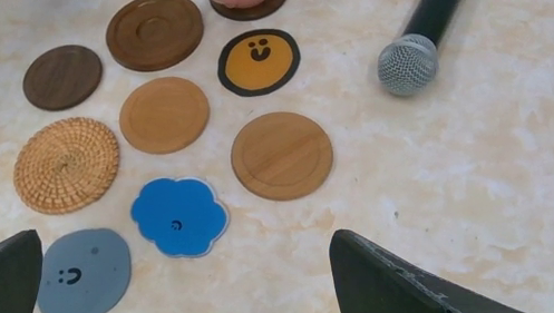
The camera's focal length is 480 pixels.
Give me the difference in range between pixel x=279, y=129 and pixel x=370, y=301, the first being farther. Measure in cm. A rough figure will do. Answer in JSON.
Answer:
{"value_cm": 34}
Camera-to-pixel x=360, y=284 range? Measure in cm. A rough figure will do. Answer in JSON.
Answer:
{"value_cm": 13}
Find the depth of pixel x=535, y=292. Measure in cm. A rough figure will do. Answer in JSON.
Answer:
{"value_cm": 38}
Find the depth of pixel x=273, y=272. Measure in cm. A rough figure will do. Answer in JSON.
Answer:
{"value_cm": 39}
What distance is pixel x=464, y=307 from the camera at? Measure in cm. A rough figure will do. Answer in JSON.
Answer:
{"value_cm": 9}
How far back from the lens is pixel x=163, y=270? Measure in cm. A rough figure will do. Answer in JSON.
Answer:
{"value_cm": 39}
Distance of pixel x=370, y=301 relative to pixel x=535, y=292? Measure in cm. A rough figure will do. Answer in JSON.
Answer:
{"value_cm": 32}
